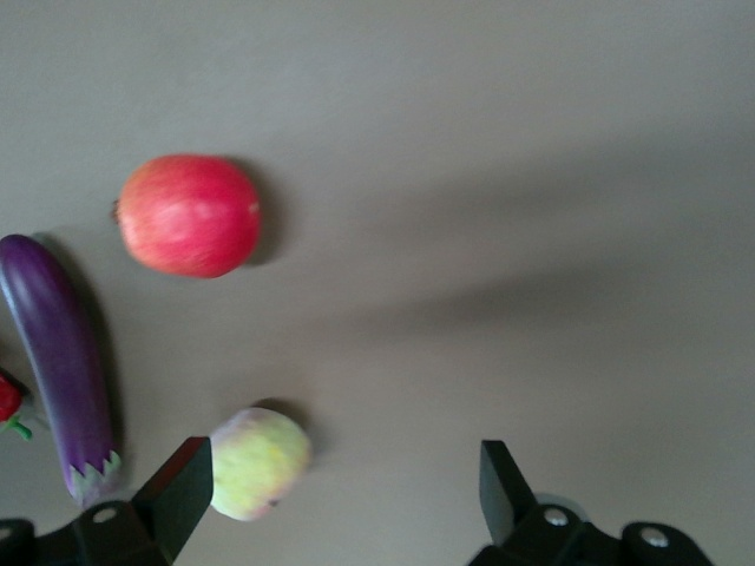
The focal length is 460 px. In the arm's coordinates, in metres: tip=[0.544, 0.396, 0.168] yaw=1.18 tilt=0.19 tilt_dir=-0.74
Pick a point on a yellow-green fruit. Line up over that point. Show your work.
Yellow-green fruit: at (261, 448)
Spot straight below the gripper: (377, 299)
Offset right in the image ≈ -0.078 m
Offset up in the image ≈ -0.091 m
Image right, in the arm's axes = (cos(yaw), sin(yaw)) = (cos(1.18), sin(1.18)) = (0.381, 0.925)
Image up, in the arm's axes = (-sin(yaw), cos(yaw)) = (-0.925, 0.381)
Move = offset right * image right + offset up * image up = -0.078 * (0.381, 0.925) + (-0.091) * (-0.925, 0.381) = (0.054, -0.107) m
New position = tip + move = (0.544, 0.396) + (0.054, -0.107) = (0.598, 0.289) m
Length of the move = sqrt(0.054^2 + (-0.107)^2) = 0.120 m
Already lined up (within 0.02 m)? 0.120 >= 0.02, so no
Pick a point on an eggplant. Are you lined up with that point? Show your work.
Eggplant: at (48, 311)
Spot straight below the gripper: (377, 299)
Offset right in the image ≈ -0.225 m
Offset up in the image ≈ 0.000 m
Image right, in the arm's axes = (cos(yaw), sin(yaw)) = (cos(1.18), sin(1.18)) = (0.381, 0.925)
Image up, in the arm's axes = (-sin(yaw), cos(yaw)) = (-0.925, 0.381)
Move = offset right * image right + offset up * image up = -0.225 * (0.381, 0.925) + 0.000 * (-0.925, 0.381) = (-0.086, -0.208) m
New position = tip + move = (0.544, 0.396) + (-0.086, -0.208) = (0.458, 0.188) m
Length of the move = sqrt((-0.086)^2 + (-0.208)^2) = 0.225 m
Lined up (within 0.02 m)? 0.225 >= 0.02, so no
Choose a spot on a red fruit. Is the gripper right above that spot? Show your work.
Red fruit: at (186, 209)
Spot straight below the gripper: (377, 299)
Offset right in the image ≈ -0.100 m
Offset up in the image ≈ 0.074 m
Image right, in the arm's axes = (cos(yaw), sin(yaw)) = (cos(1.18), sin(1.18)) = (0.381, 0.925)
Image up, in the arm's axes = (-sin(yaw), cos(yaw)) = (-0.925, 0.381)
Move = offset right * image right + offset up * image up = -0.100 * (0.381, 0.925) + 0.074 * (-0.925, 0.381) = (-0.107, -0.064) m
New position = tip + move = (0.544, 0.396) + (-0.107, -0.064) = (0.437, 0.332) m
Length of the move = sqrt((-0.107)^2 + (-0.064)^2) = 0.125 m
Lined up (within 0.02 m)? 0.125 >= 0.02, so no
